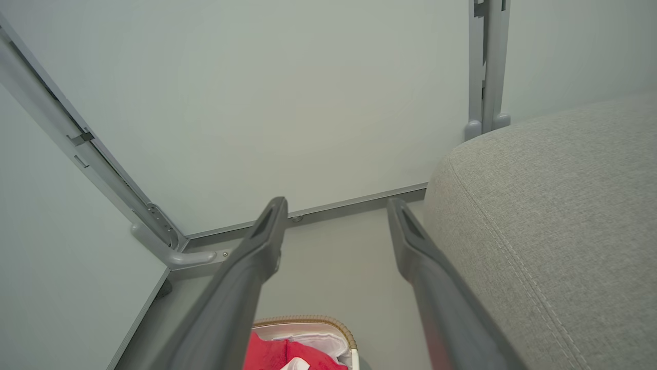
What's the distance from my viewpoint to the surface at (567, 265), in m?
0.195

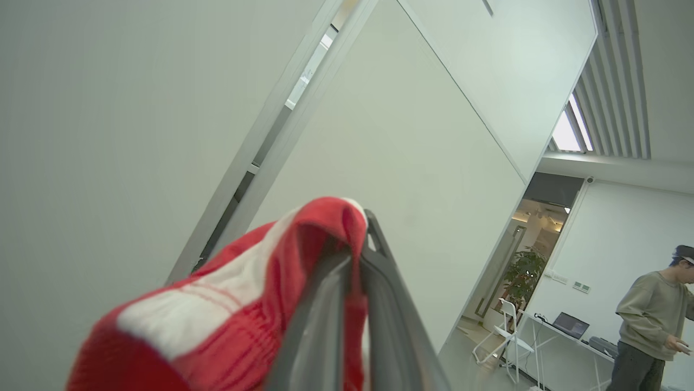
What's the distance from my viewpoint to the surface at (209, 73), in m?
0.443

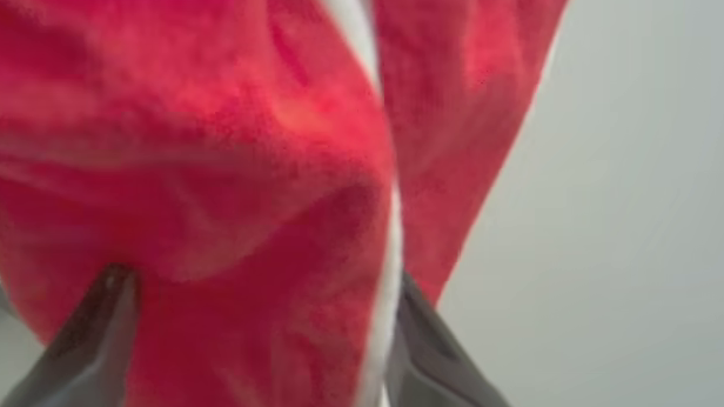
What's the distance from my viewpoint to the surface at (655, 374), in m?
0.622

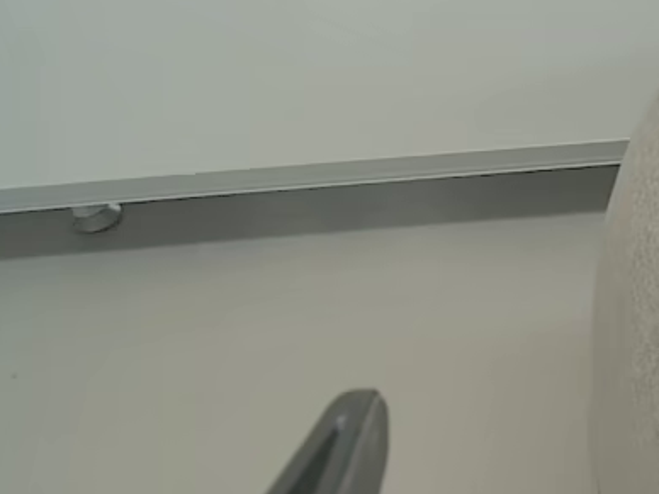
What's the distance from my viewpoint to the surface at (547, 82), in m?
0.557

